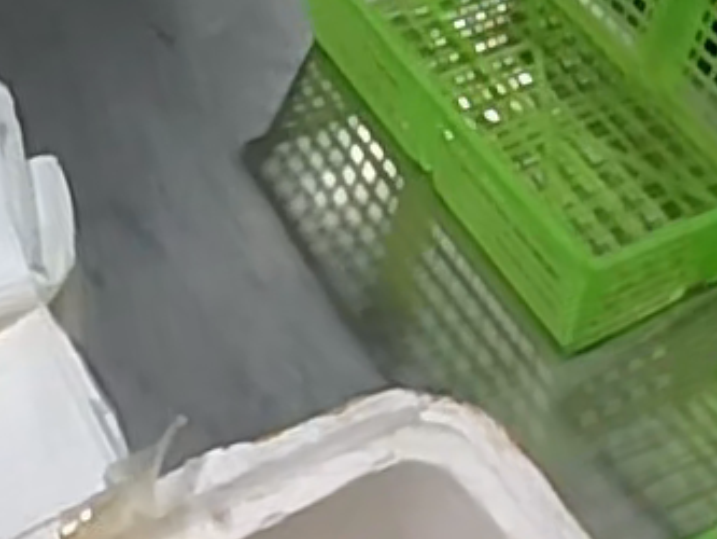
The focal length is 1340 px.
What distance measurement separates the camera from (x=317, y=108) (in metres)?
0.861

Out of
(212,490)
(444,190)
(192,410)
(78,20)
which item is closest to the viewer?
(212,490)

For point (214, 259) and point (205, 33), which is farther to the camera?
point (205, 33)

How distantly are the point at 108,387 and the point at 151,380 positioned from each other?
0.076 ft

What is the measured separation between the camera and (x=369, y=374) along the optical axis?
73.5cm

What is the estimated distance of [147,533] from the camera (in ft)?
1.382

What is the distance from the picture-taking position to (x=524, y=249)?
0.800 metres

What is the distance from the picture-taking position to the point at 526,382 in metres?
0.745

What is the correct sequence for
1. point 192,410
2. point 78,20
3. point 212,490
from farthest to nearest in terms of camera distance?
1. point 78,20
2. point 192,410
3. point 212,490

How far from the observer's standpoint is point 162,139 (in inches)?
33.35

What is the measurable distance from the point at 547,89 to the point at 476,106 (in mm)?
53

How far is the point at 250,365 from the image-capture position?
2.454 ft

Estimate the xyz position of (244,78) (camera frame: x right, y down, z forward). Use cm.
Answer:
(-7.5, -12.6, 88.0)

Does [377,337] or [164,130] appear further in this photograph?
[164,130]

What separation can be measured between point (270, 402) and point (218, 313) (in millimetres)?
67

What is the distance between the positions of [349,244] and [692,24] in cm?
25.8

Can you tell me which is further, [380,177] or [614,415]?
[380,177]

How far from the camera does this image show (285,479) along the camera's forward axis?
437 millimetres

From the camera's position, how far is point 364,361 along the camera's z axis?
739 millimetres

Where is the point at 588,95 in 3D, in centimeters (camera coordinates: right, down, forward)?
(15.3, -11.5, 88.0)

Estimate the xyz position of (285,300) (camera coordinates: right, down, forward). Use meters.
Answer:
(-0.042, 0.018, 0.770)

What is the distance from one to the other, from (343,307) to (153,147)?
0.559 feet

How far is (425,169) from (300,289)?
0.393ft
